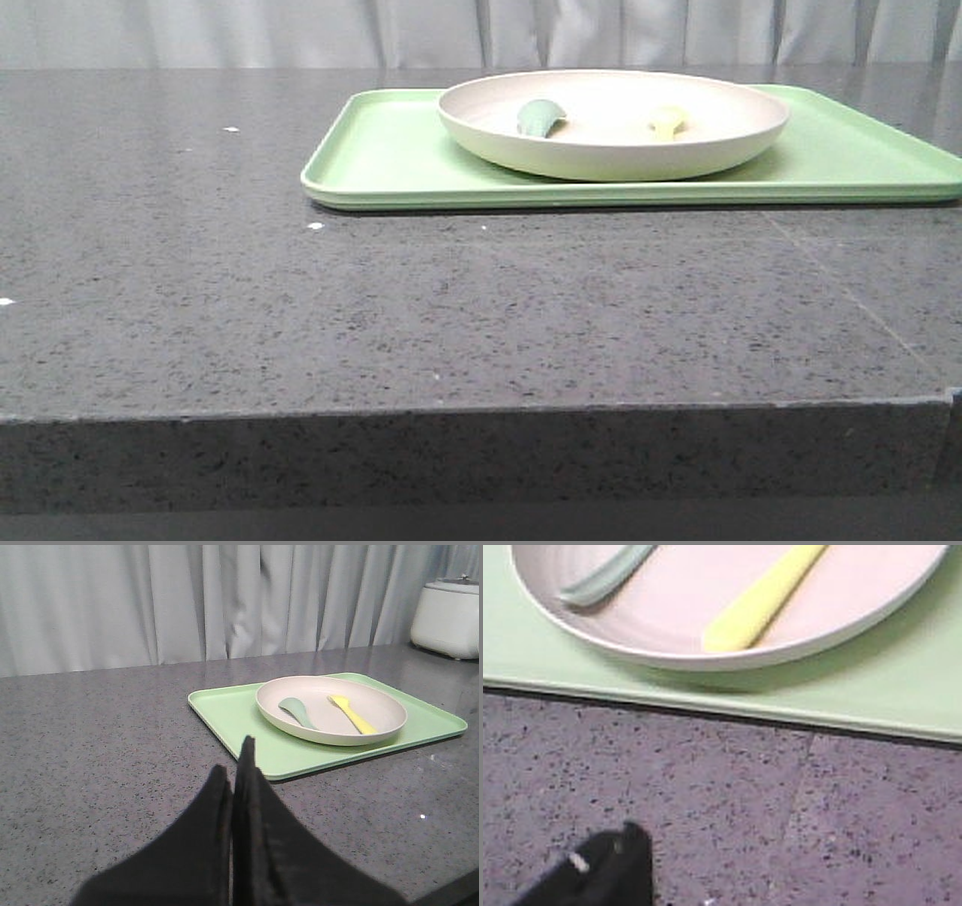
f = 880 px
**Is pixel (644, 587) or is pixel (566, 792) the farther one from the camera?**
pixel (644, 587)

**Checking: how far is the plate at (867, 560) from my camera right now in cm?**
43.0

**Work out how far pixel (645, 782) is from the camera's viewpoint. (in cm)**
37.9

**Determine whether pixel (507, 691) or pixel (742, 836) is closer to the camera.**
pixel (742, 836)

